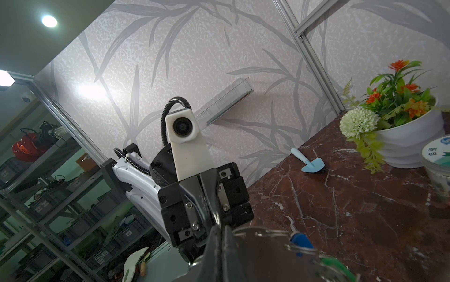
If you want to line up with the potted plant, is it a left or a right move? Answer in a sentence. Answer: That's right.
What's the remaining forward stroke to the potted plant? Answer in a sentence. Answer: That'd be 24.1 centimetres.
